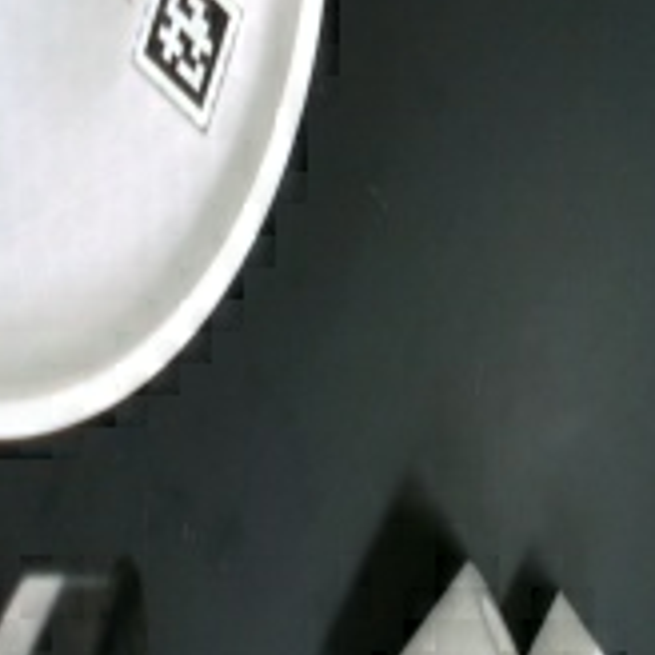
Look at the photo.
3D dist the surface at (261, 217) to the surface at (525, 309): 11.0cm.
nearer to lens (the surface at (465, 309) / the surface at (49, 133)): The surface at (49, 133).
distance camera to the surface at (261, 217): 20.2cm.
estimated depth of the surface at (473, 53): 23.4cm.
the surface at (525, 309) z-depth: 24.7cm.
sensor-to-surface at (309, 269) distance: 23.4cm.
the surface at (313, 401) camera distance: 23.9cm.
